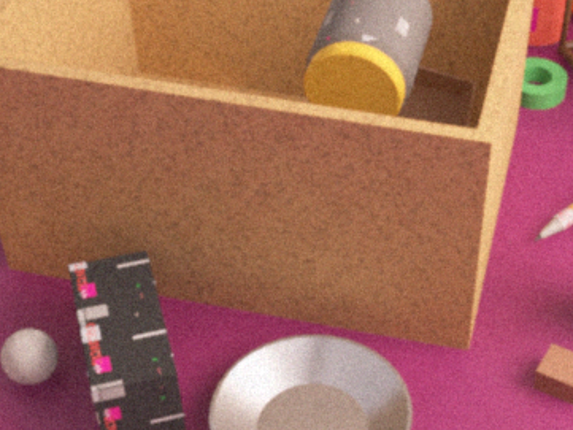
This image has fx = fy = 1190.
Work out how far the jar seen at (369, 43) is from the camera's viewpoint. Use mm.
912 mm

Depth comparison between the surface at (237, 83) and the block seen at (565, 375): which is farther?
the surface at (237, 83)

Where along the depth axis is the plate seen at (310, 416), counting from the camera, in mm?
913 mm

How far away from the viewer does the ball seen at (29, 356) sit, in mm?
924 mm

